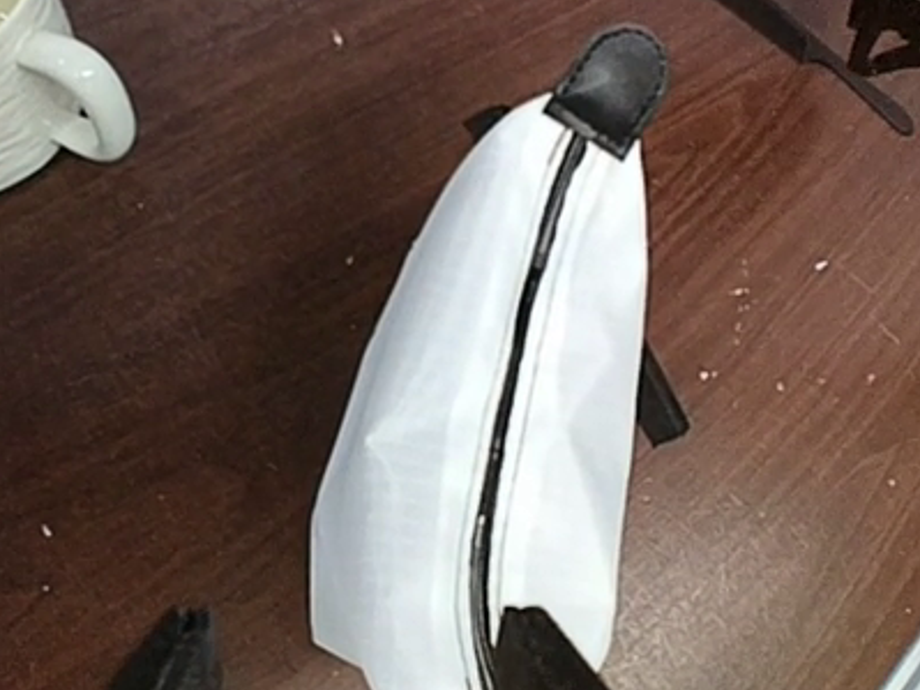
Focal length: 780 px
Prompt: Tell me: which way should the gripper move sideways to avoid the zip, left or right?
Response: left

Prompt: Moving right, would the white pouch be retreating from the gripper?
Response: yes

